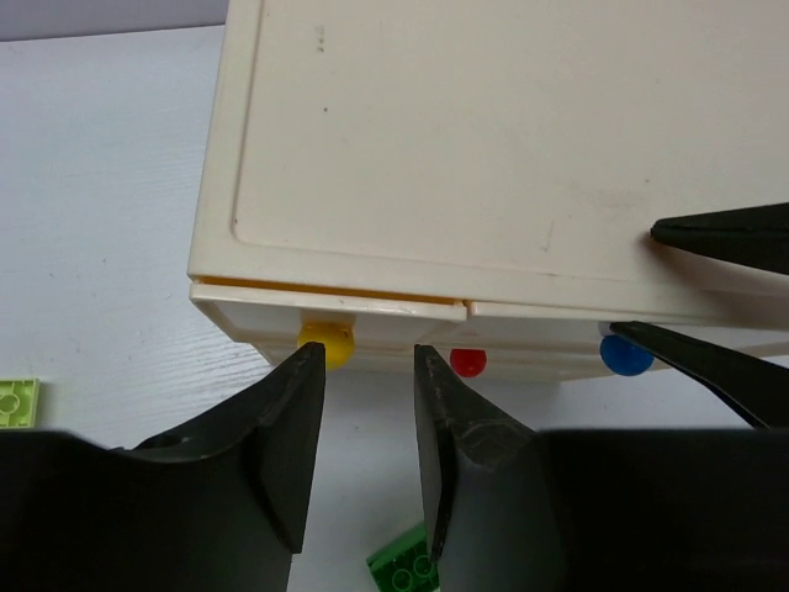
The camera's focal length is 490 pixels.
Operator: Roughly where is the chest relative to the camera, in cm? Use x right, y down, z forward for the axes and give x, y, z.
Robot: 2.6, -4.6, 14.6
